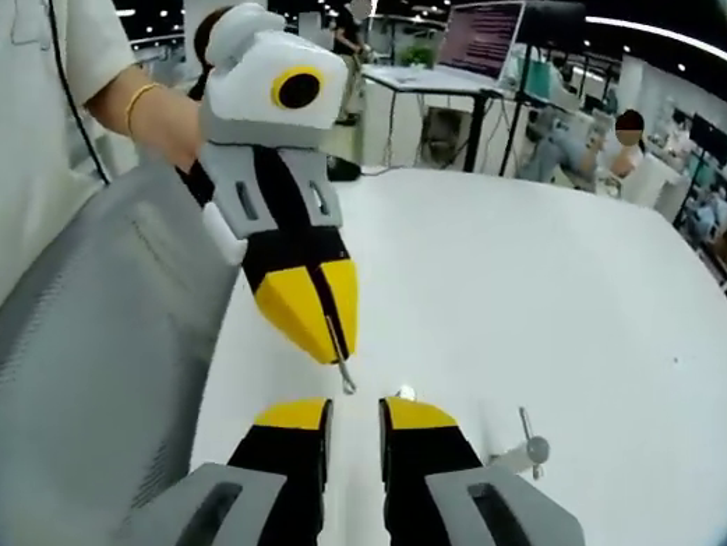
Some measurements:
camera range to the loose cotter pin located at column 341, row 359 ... 13.0 cm
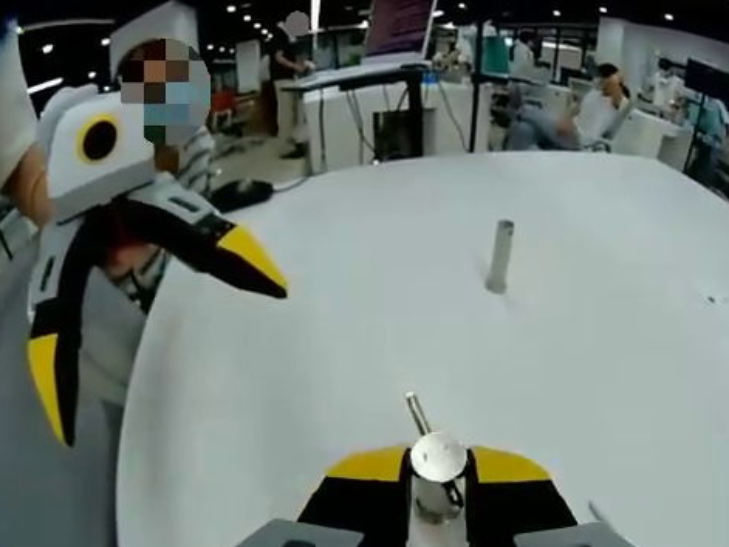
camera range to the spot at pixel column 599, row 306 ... 23.0 cm
